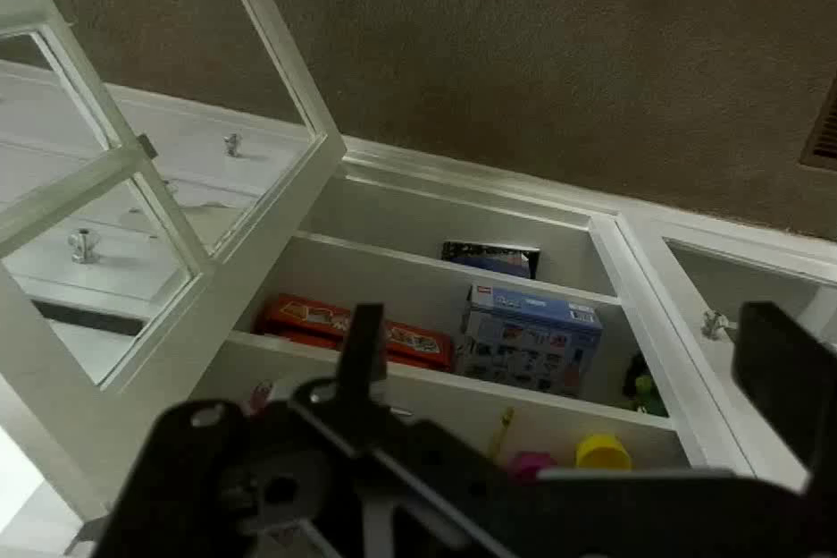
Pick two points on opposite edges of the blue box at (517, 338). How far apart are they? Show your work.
Real size: about 19.9 cm
Endpoints: (462, 327), (593, 354)
Size in the image = sqrt((593 - 462)^2 + (354 - 327)^2) = 134 px
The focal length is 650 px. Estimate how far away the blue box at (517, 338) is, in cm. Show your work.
Distance from the camera = focal length * real size / size in the image = 650 * 19.9 / 134 = 96.5 cm
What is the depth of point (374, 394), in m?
0.130
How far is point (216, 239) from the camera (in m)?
0.803
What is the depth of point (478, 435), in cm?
73.8
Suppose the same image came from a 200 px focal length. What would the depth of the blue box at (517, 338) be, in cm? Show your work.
Distance from the camera = focal length * real size / size in the image = 200 * 19.9 / 134 = 29.7 cm
